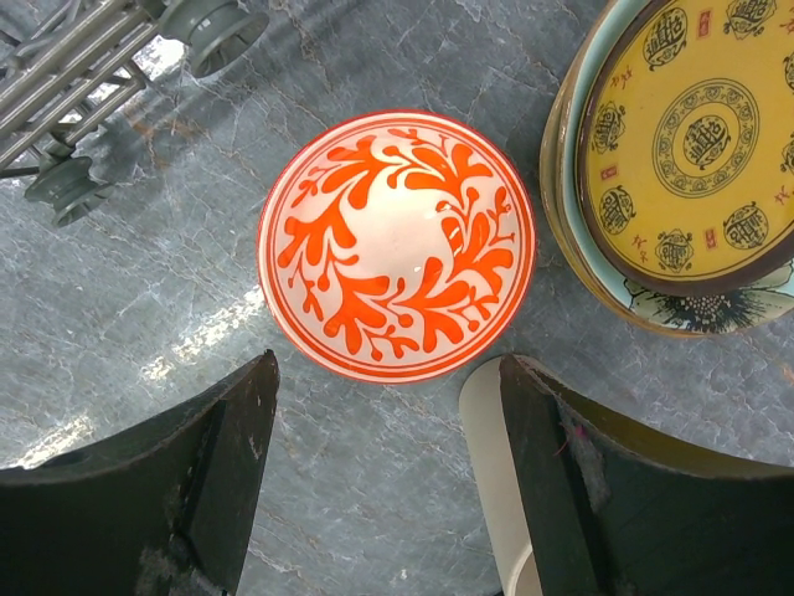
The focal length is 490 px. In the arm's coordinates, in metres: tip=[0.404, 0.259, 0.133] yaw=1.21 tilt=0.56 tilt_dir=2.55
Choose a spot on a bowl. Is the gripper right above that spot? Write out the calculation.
Bowl: at (398, 241)
Going straight down, the gripper lands at: (361, 279)
Offset right in the image: about 0.019 m
Offset up in the image: about 0.018 m
Image right, in the arm's axes = (cos(yaw), sin(yaw)) = (cos(1.21), sin(1.21)) = (0.353, 0.936)
Image up, in the arm's axes = (-sin(yaw), cos(yaw)) = (-0.936, 0.353)
Move = offset right * image right + offset up * image up = 0.019 * (0.353, 0.936) + 0.018 * (-0.936, 0.353) = (-0.010, 0.024) m
New position = tip + move = (0.404, 0.259) + (-0.010, 0.024) = (0.394, 0.283) m
Length of the move = sqrt((-0.010)^2 + 0.024^2) = 0.026 m
Lined up (within 0.02 m)? 0.026 >= 0.02, so no
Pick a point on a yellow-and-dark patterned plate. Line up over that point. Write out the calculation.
Yellow-and-dark patterned plate: at (685, 155)
Going straight down, the gripper lands at: (361, 279)
Offset right in the image: about 0.157 m
Offset up in the image: about 0.059 m
Image right, in the arm's axes = (cos(yaw), sin(yaw)) = (cos(1.21), sin(1.21)) = (0.353, 0.936)
Image up, in the arm's axes = (-sin(yaw), cos(yaw)) = (-0.936, 0.353)
Move = offset right * image right + offset up * image up = 0.157 * (0.353, 0.936) + 0.059 * (-0.936, 0.353) = (0.000, 0.168) m
New position = tip + move = (0.404, 0.259) + (0.000, 0.168) = (0.404, 0.427) m
Length of the move = sqrt(0.000^2 + 0.168^2) = 0.168 m
Lined up before moving (within 0.02 m)? 0.168 >= 0.02, so no
